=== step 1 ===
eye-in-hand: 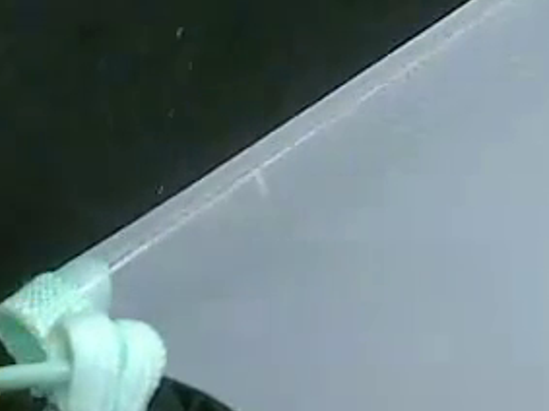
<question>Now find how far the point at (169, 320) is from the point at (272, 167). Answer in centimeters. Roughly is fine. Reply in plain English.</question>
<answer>Roughly 4 cm in a straight line.</answer>
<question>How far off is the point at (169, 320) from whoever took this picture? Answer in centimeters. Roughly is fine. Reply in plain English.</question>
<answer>Approximately 20 cm.</answer>
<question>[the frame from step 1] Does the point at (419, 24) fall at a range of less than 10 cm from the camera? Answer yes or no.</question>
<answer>no</answer>
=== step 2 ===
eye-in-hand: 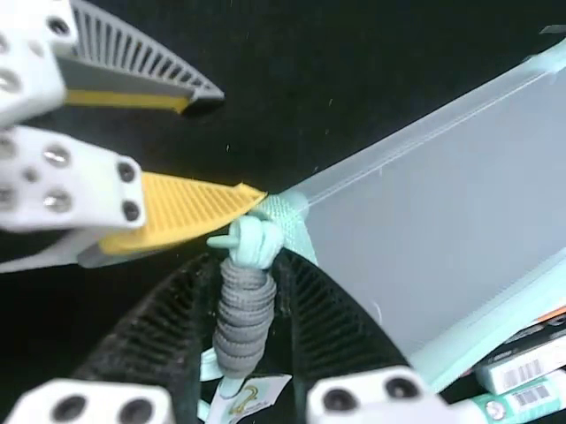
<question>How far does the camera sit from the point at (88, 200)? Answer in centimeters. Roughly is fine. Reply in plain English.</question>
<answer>About 9 cm from the camera.</answer>
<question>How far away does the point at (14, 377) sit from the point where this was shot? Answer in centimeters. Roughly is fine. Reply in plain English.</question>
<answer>I'd estimate 20 cm.</answer>
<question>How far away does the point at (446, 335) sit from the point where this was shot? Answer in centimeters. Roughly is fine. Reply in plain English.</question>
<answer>Maybe 23 cm.</answer>
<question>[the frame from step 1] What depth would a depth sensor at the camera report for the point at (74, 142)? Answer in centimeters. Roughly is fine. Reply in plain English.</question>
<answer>The depth is 20 cm.</answer>
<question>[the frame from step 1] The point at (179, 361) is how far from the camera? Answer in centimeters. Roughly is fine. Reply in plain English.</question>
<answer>The camera is 20 cm from the point at (179, 361).</answer>
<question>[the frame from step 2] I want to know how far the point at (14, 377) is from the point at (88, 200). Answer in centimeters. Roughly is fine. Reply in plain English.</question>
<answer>I get 16 cm.</answer>
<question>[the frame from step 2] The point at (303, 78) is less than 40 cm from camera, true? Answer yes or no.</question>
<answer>yes</answer>
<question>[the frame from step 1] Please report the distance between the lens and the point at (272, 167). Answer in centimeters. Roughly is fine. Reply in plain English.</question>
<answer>The depth is 21 cm.</answer>
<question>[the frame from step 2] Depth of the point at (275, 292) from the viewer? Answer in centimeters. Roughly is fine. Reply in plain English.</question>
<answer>12 cm, roughly.</answer>
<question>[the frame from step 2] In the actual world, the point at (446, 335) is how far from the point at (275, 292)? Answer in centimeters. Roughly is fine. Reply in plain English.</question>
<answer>It comes to 15 cm.</answer>
